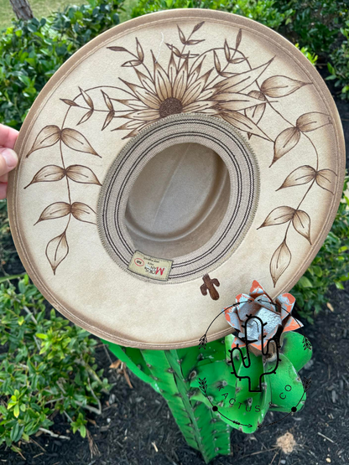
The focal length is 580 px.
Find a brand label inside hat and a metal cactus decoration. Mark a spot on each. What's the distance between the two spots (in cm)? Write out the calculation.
Brand label inside hat: at (150, 266), depth ~ 73.9 cm
Metal cactus decoration: at (230, 372), depth ~ 74.3 cm
Difference in the image plane ~ 16.8 cm
Depth difference = 74.3 - 73.9 = 0.4 cm
Total distance = sqrt(difference in the image plane**2 + depth difference**2) = sqrt(16.8**2 + 0.4**2) = 16.8 cm
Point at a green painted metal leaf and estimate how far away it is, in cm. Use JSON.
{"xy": [286, 387], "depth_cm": 68.3}
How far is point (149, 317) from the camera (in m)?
0.718
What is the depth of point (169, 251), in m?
0.790
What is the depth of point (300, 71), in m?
0.656
